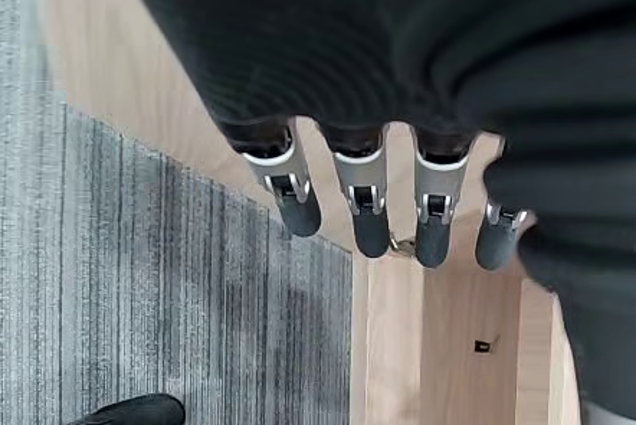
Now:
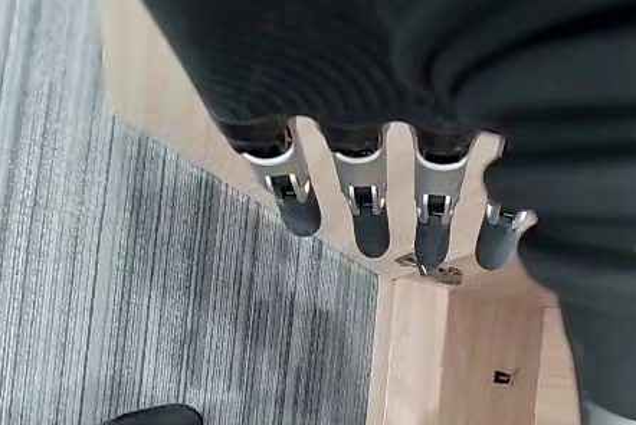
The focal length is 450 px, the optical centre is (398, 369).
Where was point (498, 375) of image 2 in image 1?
[478, 344]
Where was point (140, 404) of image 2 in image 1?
[119, 396]
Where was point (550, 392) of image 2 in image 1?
[529, 357]
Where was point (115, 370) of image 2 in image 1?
[91, 364]
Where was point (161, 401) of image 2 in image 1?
[141, 391]
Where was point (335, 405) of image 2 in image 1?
[318, 385]
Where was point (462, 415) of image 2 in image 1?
[444, 386]
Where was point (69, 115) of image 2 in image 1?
[18, 106]
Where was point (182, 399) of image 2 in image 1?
[161, 389]
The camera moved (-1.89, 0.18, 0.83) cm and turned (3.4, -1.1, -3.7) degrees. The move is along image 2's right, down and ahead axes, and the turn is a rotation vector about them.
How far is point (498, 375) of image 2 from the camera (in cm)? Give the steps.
Same point in image 1: (478, 344)
Lens distortion: small
Without the rotation = (478, 344) rotated by (-3.4, 1.1, 3.7) degrees = (487, 376)
Disparity in x = 487 − 498 = -11 px
Pixels from centre = 487 − 398 = 89 px
Depth = (focal length × move right − pixels from centre × move ahead) ÷ disparity = (450 × (-1.89) − 89 × 0.83) ÷ (-11) = (-850.5 − 73.87) ÷ (-11) = -924.37 ÷ (-11) = 84.0 cm
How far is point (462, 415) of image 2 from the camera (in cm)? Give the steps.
Same point in image 1: (444, 386)
Lens distortion: small
Without the rotation = (444, 386) rotated by (-3.4, 1.1, 3.7) degrees = (451, 416)
Disparity in x = 451 − 462 = -11 px
Pixels from centre = 451 − 398 = 53 px
Depth = (focal length × move right − pixels from centre × move ahead) ÷ disparity = (450 × (-1.89) − 53 × 0.83) ÷ (-11) = (-850.5 − 43.99) ÷ (-11) = -894.49 ÷ (-11) = 81.3 cm
